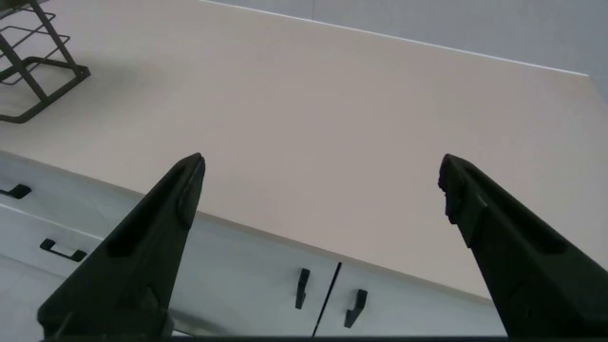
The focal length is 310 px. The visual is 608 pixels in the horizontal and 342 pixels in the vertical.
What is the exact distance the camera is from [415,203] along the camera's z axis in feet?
1.282

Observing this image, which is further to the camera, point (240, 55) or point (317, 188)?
point (240, 55)

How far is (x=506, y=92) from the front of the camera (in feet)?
1.978

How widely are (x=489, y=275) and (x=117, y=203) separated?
466mm

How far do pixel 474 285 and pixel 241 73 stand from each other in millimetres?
472

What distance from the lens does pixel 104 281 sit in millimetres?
66

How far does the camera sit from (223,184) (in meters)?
0.382

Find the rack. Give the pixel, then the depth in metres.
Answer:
[34, 57], 0.543 metres

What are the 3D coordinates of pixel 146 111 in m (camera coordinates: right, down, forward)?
(-0.235, -0.091, 0.464)

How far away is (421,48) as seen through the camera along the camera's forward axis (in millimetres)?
702

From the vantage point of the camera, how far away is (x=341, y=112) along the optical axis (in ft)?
1.648

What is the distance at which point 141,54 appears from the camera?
581 mm

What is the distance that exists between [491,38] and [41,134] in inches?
33.46

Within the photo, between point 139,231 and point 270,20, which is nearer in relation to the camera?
point 139,231

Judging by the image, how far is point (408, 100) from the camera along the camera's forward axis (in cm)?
54.9

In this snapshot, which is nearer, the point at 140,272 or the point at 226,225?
the point at 140,272

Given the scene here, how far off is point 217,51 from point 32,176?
1.207 ft

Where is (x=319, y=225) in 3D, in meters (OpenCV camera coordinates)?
(0.018, 0.061, 0.357)
